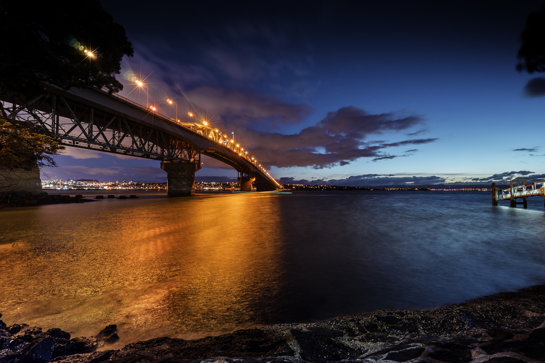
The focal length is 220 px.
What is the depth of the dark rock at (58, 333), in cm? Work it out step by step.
Opposite edges: (46, 331), (70, 335)
Actual size ≈ 38.0 cm
Size in the image = √((70 - 46)² + (335 - 331)²) = 24 px
Depth = focal length · actual size / size in the image = 220 · 38.0 / 24 = 348.3 cm
